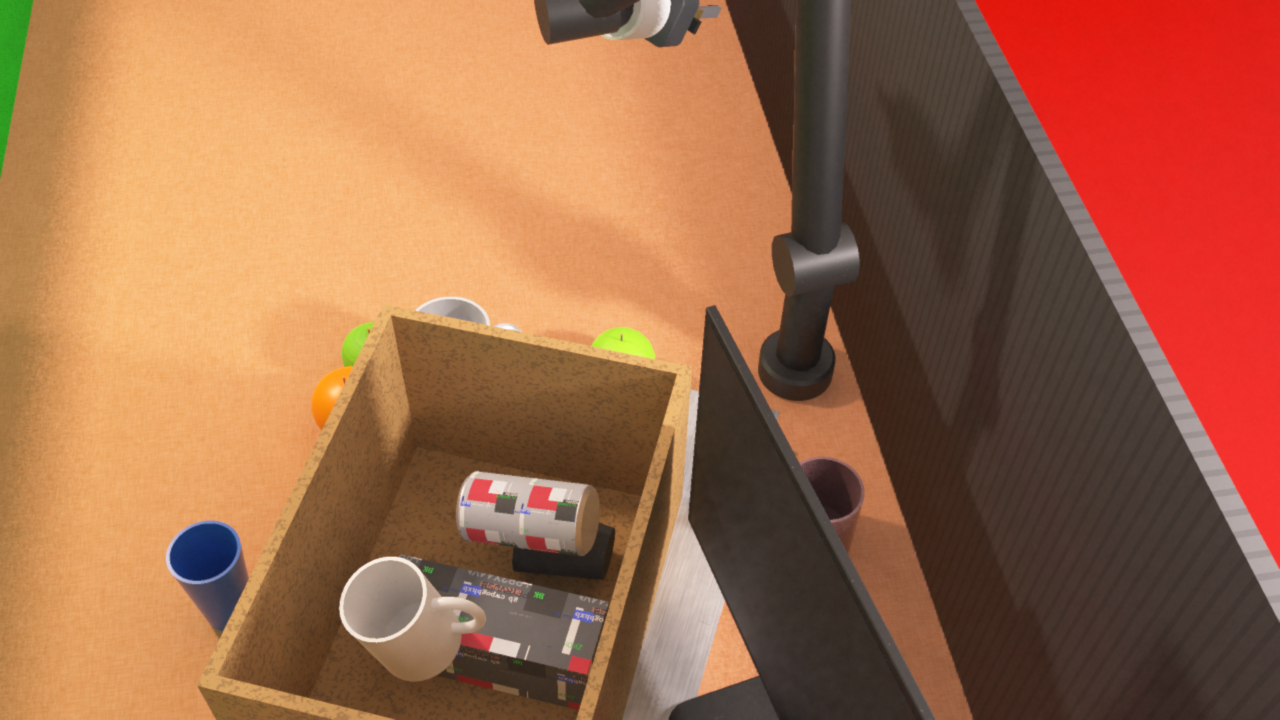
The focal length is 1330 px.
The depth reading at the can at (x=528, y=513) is 1.21 meters.
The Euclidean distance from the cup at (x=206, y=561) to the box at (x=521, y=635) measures 0.32 meters.
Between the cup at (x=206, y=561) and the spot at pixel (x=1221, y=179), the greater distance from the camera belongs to the spot at pixel (x=1221, y=179).
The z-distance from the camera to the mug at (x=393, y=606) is 1.19 meters.
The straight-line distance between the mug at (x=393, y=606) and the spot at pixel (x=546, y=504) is 0.16 meters.
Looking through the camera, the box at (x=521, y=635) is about 1.20 meters away.
